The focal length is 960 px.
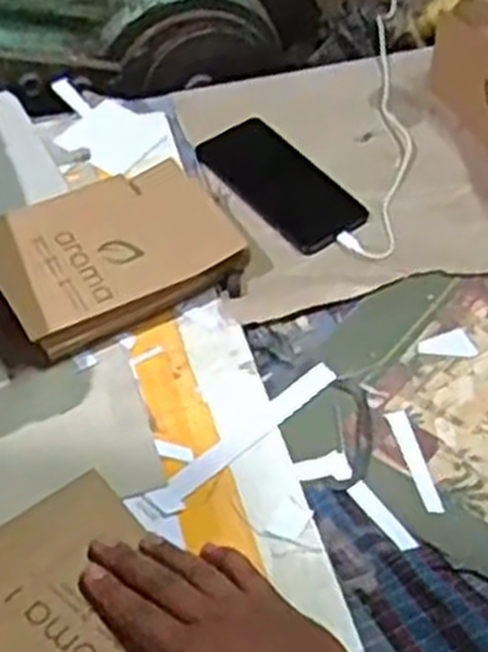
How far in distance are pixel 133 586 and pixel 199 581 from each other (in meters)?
0.041

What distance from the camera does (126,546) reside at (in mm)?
611

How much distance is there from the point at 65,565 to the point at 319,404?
0.229 meters

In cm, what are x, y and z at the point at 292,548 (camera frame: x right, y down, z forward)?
(3.3, 15.2, 65.0)

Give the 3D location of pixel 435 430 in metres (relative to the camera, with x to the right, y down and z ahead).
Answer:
(0.146, 0.080, 0.722)

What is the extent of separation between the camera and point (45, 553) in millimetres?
627

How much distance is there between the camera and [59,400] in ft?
2.421

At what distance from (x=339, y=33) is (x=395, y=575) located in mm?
704

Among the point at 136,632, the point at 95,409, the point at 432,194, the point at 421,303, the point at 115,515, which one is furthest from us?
the point at 432,194

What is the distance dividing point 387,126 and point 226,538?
0.480 m

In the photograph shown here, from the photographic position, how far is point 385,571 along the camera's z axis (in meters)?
0.632

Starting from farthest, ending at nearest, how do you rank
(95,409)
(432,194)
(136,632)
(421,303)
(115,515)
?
(432,194) > (421,303) > (95,409) > (115,515) > (136,632)

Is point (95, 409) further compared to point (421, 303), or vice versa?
point (421, 303)

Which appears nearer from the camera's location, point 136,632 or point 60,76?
point 136,632

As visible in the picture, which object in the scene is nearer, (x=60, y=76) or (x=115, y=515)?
(x=115, y=515)

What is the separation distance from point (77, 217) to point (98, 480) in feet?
0.785

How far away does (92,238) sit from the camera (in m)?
0.791

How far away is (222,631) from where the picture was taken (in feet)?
1.845

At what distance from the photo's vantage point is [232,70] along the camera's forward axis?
1040 millimetres

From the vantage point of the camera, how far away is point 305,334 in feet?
2.573

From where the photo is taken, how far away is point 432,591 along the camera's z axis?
62.1cm

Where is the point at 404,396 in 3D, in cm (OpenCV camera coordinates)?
(12.5, 5.5, 74.3)

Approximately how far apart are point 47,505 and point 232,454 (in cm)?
13.4
